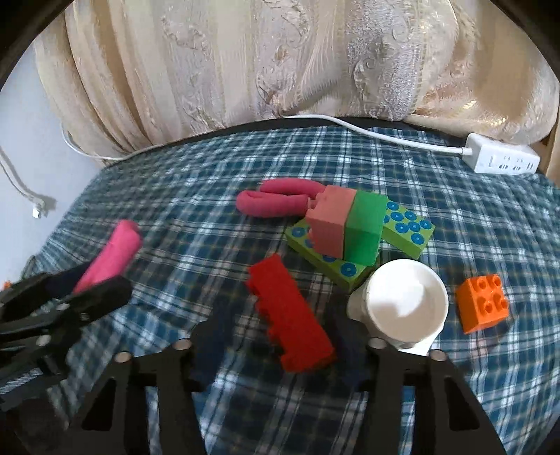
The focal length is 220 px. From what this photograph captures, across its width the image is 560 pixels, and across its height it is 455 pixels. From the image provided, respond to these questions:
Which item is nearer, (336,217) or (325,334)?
(325,334)

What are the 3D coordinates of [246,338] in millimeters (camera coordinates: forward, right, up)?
(124, -22, -57)

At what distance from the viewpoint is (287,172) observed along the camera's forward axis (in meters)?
0.226

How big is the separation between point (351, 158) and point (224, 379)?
0.243 m

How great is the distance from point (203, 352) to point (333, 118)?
33.6 cm

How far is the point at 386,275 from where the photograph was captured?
0.353 ft

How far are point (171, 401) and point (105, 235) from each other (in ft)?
1.006

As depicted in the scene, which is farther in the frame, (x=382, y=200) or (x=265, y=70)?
(x=265, y=70)

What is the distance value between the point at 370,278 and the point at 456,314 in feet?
0.236

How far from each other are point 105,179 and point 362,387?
657 mm

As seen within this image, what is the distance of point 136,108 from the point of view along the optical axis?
1.132ft

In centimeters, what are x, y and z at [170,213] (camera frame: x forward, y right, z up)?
(22.5, -12.9, 3.8)

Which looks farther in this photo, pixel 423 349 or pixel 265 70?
pixel 265 70

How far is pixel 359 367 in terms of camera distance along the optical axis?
65 millimetres

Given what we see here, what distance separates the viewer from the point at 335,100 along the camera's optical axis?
0.899ft

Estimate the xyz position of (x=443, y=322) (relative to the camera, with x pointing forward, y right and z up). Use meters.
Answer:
(0.082, 0.083, -0.039)

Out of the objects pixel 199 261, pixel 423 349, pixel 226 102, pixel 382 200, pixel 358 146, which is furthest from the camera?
pixel 226 102

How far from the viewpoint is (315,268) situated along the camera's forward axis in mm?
146

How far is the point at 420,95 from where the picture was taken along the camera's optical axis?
187mm

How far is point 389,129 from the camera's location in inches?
10.00

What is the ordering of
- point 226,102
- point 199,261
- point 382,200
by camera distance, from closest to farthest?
1. point 382,200
2. point 199,261
3. point 226,102

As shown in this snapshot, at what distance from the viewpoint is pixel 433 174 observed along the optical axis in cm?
18.5

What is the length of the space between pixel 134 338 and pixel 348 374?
16.0 centimetres
